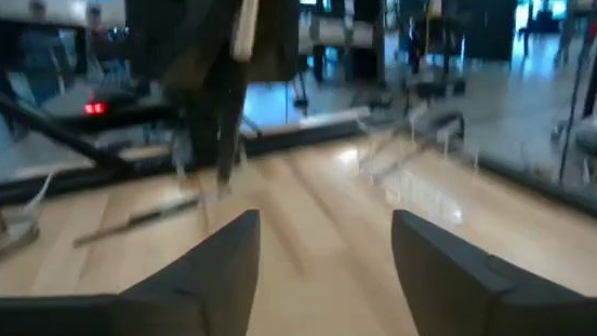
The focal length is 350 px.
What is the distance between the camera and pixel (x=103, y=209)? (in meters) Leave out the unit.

0.493

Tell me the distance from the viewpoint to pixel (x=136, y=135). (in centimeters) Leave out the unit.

84.0

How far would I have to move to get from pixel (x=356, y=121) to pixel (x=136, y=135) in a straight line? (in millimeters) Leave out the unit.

522

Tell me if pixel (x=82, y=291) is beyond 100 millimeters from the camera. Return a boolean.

true

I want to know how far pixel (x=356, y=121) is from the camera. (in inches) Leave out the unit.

29.2

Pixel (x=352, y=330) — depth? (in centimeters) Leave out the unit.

27.3

